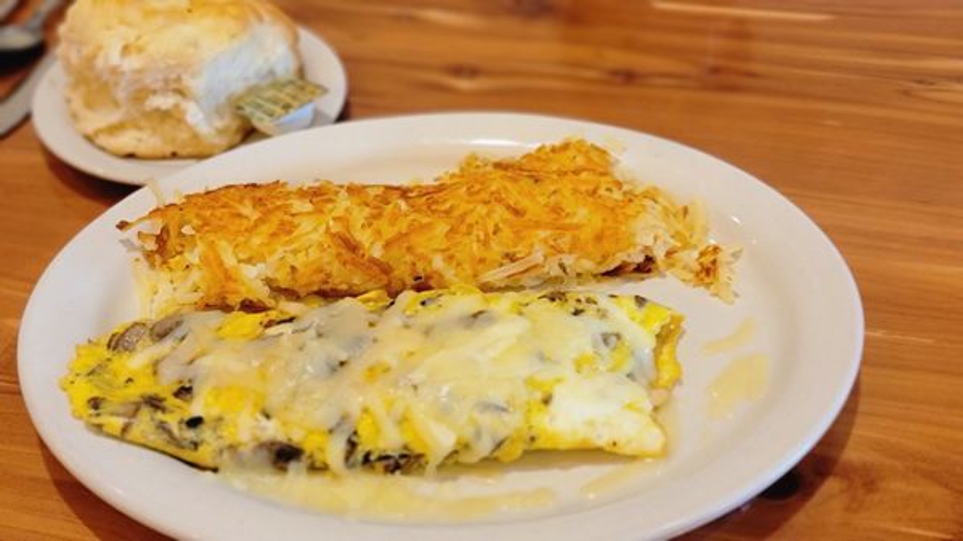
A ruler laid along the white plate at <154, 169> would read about 14.1 cm.
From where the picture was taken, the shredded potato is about 61.4 cm away.
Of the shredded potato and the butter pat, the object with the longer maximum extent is the shredded potato.
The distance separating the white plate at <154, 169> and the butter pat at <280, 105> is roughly 6.1 cm.
